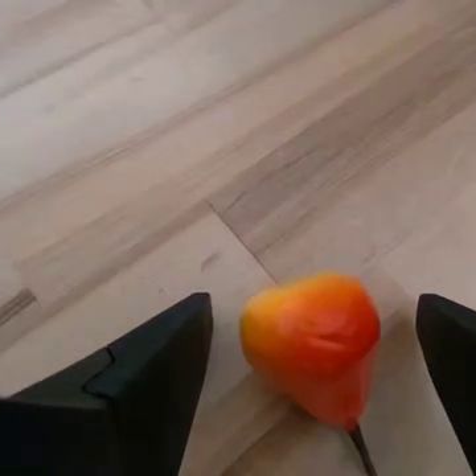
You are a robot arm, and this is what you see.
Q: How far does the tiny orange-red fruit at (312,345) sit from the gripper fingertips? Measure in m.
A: 0.022
